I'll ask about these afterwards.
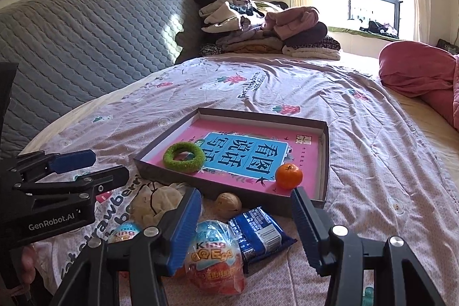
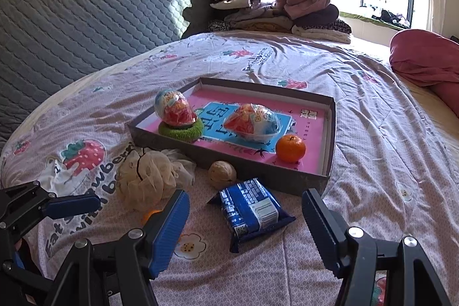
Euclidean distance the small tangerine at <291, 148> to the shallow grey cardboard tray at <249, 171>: 0.059 metres
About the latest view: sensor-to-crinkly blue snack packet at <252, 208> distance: 0.178 metres
